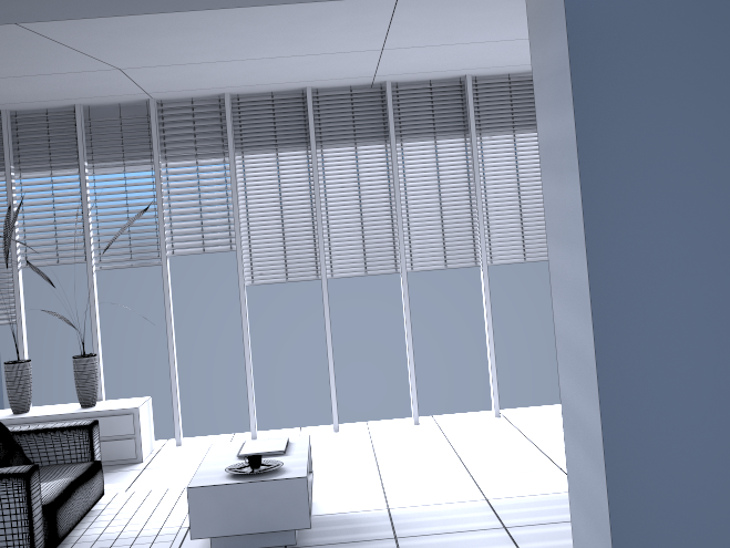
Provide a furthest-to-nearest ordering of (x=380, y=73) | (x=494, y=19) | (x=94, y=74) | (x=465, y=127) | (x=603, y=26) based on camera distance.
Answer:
1. (x=465, y=127)
2. (x=380, y=73)
3. (x=94, y=74)
4. (x=494, y=19)
5. (x=603, y=26)

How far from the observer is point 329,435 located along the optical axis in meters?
8.51

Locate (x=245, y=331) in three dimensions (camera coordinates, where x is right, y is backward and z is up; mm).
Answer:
(-1049, -8594, -501)

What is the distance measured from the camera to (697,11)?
2.45 metres

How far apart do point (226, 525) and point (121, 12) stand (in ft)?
11.7

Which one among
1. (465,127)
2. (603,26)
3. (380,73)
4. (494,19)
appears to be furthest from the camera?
(465,127)

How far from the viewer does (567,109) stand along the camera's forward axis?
2.13 meters

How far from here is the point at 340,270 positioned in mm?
8747

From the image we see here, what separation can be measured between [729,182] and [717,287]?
10.6 inches

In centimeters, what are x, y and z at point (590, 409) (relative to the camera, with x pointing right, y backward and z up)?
(50, -217, -30)

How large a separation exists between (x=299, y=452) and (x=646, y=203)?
3912 mm

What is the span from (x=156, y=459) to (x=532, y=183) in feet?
13.3

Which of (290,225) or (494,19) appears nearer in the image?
(494,19)

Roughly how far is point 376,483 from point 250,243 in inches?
112

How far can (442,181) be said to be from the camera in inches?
346

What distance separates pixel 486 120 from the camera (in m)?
8.77

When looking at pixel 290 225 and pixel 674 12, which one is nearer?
pixel 674 12

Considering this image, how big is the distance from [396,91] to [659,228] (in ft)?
21.3

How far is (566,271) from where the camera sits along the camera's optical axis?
2276 millimetres

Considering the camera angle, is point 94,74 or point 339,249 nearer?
point 94,74

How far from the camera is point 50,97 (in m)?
8.08

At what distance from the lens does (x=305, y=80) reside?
8242 mm

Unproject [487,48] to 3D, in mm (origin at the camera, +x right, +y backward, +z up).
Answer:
(952, -7485, 1751)
